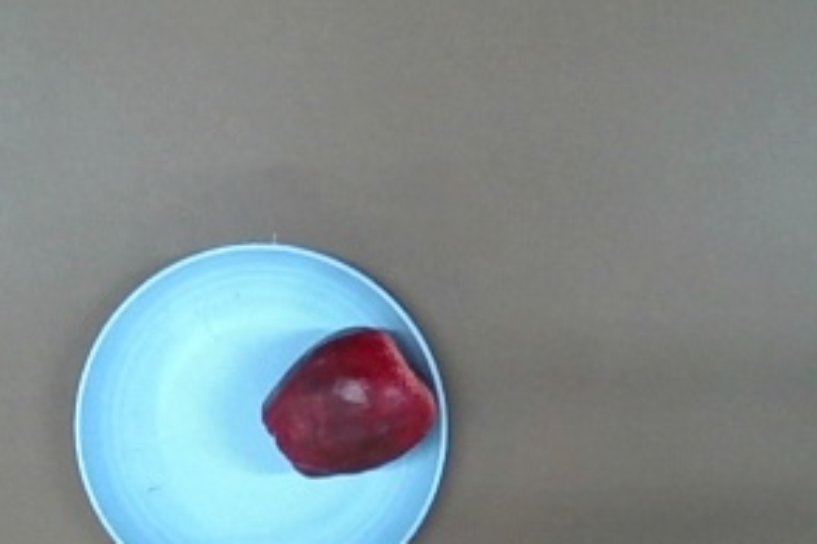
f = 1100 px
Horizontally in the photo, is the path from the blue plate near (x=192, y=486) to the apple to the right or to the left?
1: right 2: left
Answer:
1
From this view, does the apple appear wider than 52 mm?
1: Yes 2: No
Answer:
1
